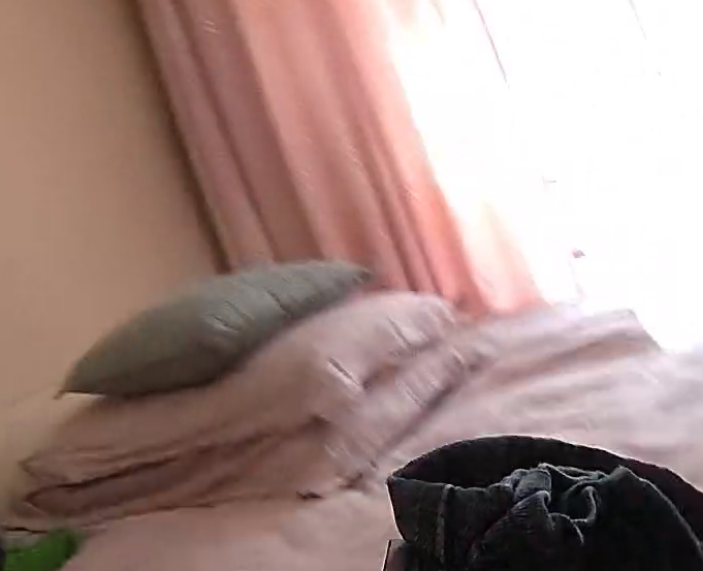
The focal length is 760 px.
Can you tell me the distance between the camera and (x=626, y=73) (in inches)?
98.03

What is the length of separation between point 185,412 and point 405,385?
32.7 centimetres

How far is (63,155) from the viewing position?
201.3cm

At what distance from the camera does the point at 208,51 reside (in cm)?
220.4

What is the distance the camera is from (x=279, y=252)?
2208mm

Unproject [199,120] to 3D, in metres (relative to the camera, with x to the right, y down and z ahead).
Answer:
(-0.457, -0.498, 2.239)

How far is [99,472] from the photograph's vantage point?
1.144m

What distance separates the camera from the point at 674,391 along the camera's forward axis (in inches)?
27.19

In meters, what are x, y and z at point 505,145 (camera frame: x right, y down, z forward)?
(0.385, -0.362, 1.907)

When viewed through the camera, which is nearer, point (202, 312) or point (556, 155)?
point (202, 312)

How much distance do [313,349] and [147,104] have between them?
5.121 feet

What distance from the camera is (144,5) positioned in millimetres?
2285

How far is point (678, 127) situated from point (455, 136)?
102.1 centimetres

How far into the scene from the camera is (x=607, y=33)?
248.3 cm

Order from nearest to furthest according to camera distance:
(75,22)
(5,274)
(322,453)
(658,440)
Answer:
(658,440), (322,453), (5,274), (75,22)

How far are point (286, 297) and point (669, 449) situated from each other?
0.753m

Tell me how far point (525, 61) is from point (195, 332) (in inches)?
74.74

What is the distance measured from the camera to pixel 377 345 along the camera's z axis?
111.6 centimetres

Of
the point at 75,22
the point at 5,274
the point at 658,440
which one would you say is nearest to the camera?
the point at 658,440

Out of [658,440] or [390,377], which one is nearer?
[658,440]

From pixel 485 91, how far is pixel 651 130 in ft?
3.007

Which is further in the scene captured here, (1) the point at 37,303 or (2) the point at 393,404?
(1) the point at 37,303

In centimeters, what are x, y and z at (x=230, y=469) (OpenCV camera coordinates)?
(-16.8, 24.8, 102.3)
